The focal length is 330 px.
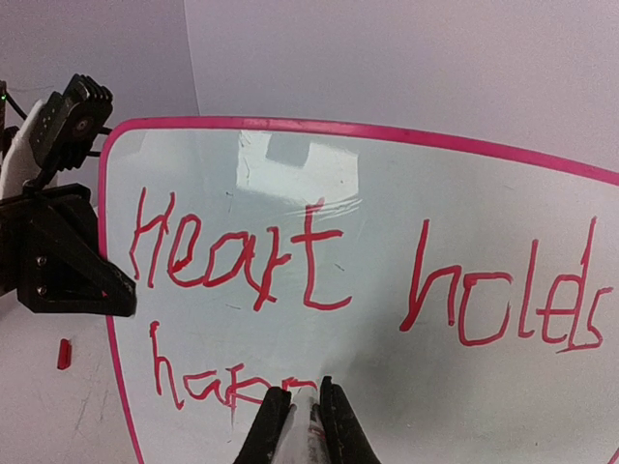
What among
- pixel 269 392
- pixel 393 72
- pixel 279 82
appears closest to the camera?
pixel 269 392

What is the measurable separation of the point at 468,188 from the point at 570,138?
38.0cm

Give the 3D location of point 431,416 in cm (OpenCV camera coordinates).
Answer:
(6.5, 9.2, 14.1)

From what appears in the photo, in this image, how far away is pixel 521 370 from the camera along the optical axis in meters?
0.127

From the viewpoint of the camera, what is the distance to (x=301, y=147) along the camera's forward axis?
13.5 cm

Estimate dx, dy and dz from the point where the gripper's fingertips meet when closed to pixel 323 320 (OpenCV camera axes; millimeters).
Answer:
(7, -12, 51)

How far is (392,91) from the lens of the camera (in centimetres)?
46.6

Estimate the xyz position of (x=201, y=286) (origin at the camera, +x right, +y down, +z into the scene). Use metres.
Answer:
(-0.049, 0.026, 0.157)

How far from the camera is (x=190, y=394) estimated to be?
6.80 inches

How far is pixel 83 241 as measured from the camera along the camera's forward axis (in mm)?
167

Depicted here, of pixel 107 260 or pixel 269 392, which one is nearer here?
pixel 269 392

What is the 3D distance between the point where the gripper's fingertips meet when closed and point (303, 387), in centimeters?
6.5

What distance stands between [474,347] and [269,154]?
0.126m

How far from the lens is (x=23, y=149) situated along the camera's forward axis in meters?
0.144

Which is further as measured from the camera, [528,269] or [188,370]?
[188,370]

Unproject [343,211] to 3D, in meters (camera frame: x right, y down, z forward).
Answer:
(0.017, -0.009, 0.135)

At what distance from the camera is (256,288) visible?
0.150 metres

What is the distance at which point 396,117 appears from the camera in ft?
1.597

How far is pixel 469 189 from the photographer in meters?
0.122

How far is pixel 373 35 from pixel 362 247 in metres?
0.427

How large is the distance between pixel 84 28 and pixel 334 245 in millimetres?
631

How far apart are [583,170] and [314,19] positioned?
489 mm

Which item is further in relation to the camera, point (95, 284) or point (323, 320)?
point (95, 284)

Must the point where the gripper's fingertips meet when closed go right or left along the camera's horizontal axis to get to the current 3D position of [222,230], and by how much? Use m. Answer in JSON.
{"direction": "left", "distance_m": 0.038}

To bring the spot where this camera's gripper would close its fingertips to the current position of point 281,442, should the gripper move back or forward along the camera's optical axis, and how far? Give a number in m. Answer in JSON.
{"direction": "back", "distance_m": 0.024}

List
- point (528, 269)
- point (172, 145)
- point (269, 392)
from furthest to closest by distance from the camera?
point (172, 145)
point (528, 269)
point (269, 392)

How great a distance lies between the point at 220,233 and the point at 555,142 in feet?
1.482
